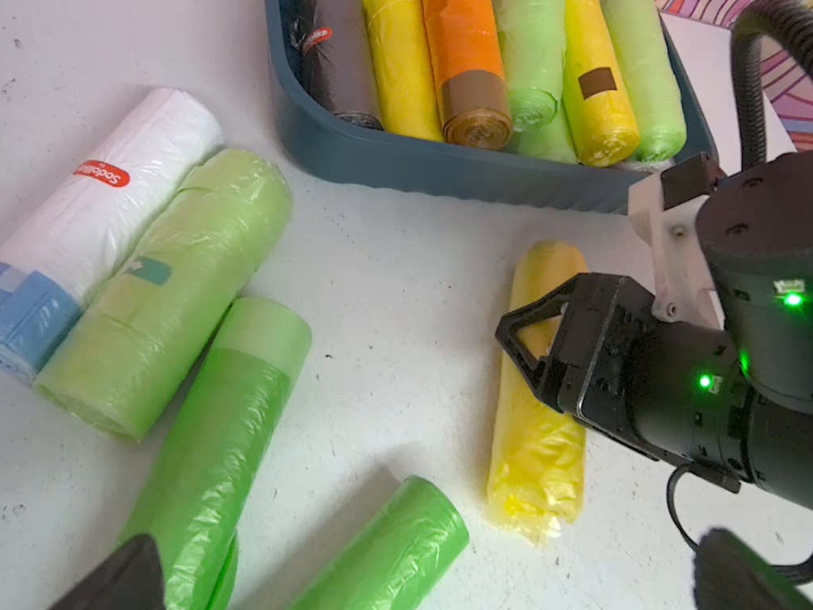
### Is the yellow roll seen at (604,127) at a larger or smaller distance from the camera than the white roll seen at (26,294)? Say farther or closer.
farther

### Which sideways move, left or right, lines the gripper up with the yellow roll seen at (604,127)?
right

### Toward the white roll seen at (26,294), does the yellow roll seen at (604,127) need to move up or down in the image?
down

### Seen in the photo, is the white roll seen at (26,294) positioned left or right of the yellow roll seen at (604,127)?
left

